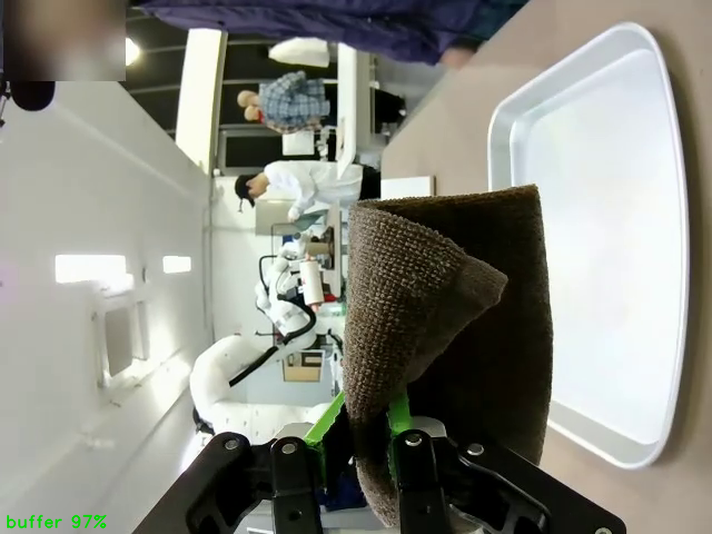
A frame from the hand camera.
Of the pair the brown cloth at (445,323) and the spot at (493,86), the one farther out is the spot at (493,86).
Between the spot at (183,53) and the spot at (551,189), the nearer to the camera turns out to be the spot at (551,189).
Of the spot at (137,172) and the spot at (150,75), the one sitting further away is the spot at (150,75).
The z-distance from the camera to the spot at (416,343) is 0.11 meters.
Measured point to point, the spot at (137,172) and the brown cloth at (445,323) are 3.87 meters apart.
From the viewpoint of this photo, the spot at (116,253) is 2.88 meters away.
